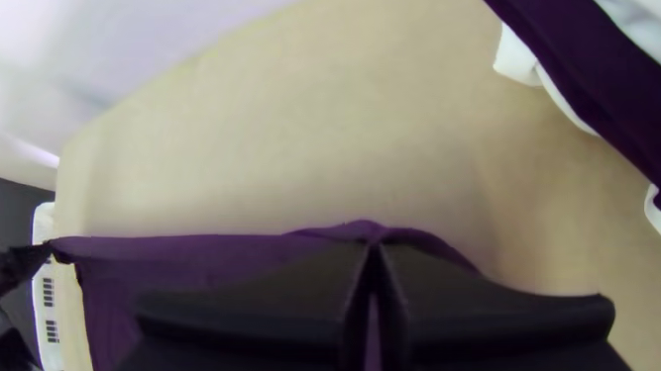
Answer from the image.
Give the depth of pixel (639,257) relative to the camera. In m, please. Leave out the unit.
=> 0.12
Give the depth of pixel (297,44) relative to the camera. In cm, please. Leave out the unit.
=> 26
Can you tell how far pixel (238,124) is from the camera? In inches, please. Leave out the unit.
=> 11
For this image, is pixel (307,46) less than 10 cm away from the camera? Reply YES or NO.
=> NO
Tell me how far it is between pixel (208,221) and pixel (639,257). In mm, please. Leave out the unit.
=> 303
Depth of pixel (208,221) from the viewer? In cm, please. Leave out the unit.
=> 28
